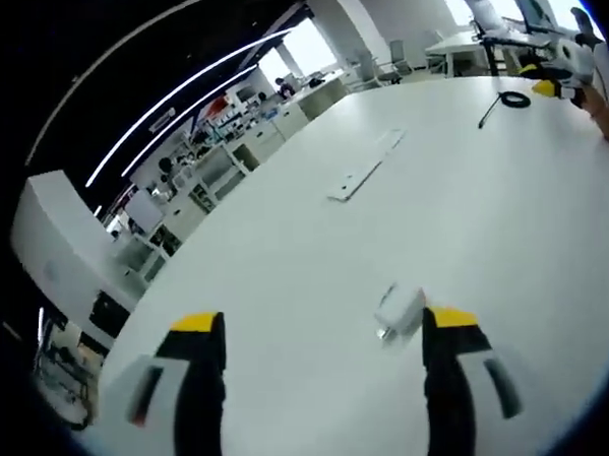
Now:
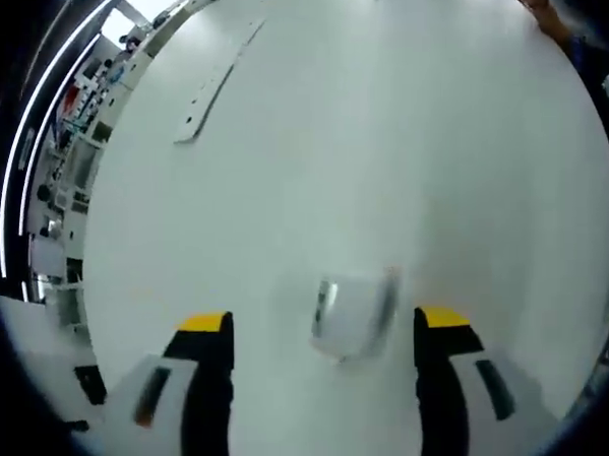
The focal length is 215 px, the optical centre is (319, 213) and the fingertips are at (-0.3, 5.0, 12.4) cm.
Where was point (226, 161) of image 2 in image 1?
[363, 222]
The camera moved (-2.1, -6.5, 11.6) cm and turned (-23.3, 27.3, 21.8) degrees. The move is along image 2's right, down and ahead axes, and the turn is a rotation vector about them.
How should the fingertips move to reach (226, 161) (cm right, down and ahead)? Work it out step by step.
Match in image 1: (363, 222)
Lens distortion: too large to triangulate
Estimated depth ≈ 19.2 cm
Right of the camera ≈ -9.1 cm
Down from the camera ≈ -5.0 cm
From the fingertips = (right, down, depth) − fingertips = (-9.1, -5.0, 19.2) − (-0.3, 5.0, 12.4) = (-8.8, -10.0, 6.8) cm
Between the fingers? no
